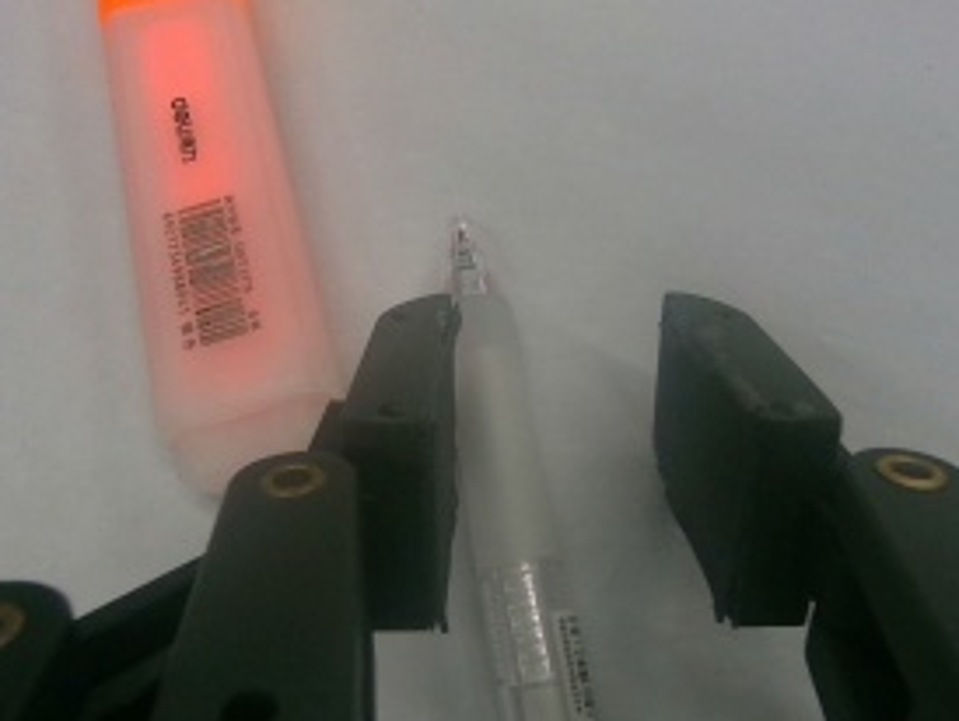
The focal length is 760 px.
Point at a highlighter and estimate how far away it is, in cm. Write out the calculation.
Position in the image: (243, 372)
Opposite edges: (131, 222), (290, 199)
Span in the image = sqrt((290 - 131)^2 + (222 - 199)^2) = 161 px
Physical span: about 2.3 cm
Depth = focal length * physical span / span in the image = 760 * 2.3 / 161 = 10.9 cm
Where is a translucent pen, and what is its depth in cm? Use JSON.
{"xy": [547, 708], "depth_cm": 9.7}
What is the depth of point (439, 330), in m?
0.090
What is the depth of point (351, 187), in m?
0.130
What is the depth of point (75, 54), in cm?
14.2
